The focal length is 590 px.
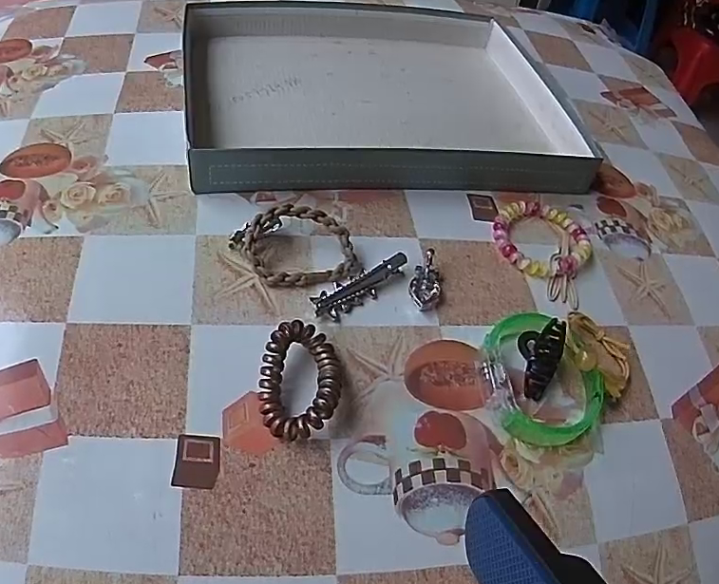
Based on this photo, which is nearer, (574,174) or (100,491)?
(100,491)

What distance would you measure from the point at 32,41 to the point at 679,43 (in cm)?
201.2

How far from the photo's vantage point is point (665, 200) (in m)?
0.45

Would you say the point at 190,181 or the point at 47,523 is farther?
the point at 190,181

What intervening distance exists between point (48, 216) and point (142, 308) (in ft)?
0.32

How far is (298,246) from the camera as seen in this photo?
0.34 meters

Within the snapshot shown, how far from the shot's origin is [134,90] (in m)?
0.42

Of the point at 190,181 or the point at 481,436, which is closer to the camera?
the point at 481,436

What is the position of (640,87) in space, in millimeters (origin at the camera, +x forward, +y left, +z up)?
(576, -325, 223)

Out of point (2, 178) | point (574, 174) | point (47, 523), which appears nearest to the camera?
point (47, 523)

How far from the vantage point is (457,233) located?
37.0 centimetres

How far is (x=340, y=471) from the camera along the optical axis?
0.847 ft

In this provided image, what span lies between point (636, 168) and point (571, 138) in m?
0.08

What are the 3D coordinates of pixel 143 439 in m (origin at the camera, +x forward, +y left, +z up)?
(0.248, 0.097, -0.068)

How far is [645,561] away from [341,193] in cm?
28.2

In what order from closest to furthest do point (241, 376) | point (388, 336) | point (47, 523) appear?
point (47, 523)
point (241, 376)
point (388, 336)

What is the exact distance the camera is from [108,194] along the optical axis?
340mm

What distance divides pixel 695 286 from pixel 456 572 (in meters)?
0.29

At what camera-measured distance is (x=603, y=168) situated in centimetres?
45.4

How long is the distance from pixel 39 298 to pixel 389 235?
20.8cm

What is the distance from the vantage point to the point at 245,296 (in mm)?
310

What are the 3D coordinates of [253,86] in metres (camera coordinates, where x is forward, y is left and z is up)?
(0.428, 0.076, 0.159)

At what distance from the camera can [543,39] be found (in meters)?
0.59
